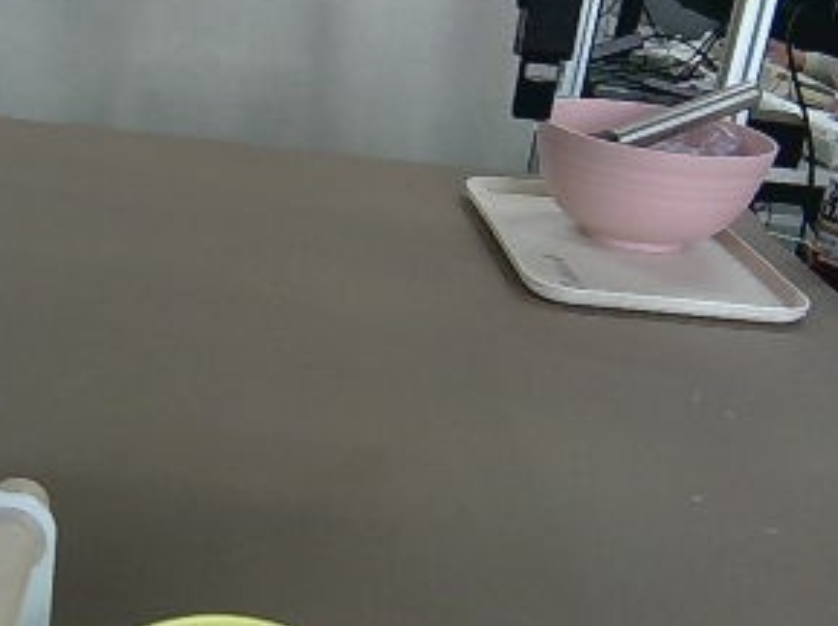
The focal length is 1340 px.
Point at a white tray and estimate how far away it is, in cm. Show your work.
Pixel: (717, 276)
Endpoints: (492, 226), (806, 307)
Size in pixels = sqrt((806 - 492)^2 + (307 - 226)^2) = 324 px
Physical size: about 25.6 cm
Distance from the camera = focal length * physical size / size in pixels = 1340 * 25.6 / 324 = 105.9 cm
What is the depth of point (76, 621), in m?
0.553
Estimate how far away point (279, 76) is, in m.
1.912
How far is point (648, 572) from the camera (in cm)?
64.1
